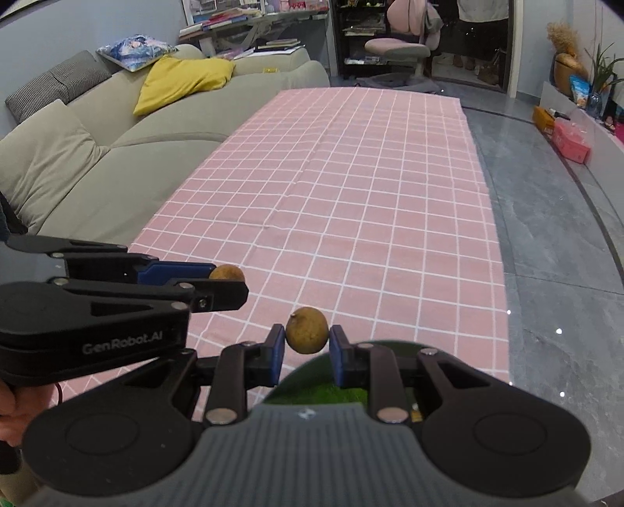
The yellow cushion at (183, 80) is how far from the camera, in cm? Estimated at 103.2 centimeters.
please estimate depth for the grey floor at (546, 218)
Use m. It's 0.895 meters away.
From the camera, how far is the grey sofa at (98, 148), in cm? It's roughly 79.4 centimeters from the lens.
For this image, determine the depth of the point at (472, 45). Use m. 2.291 meters from the camera.
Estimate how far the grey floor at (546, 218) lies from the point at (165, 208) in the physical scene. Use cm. ~130.6 centimeters
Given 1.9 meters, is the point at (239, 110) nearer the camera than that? Yes
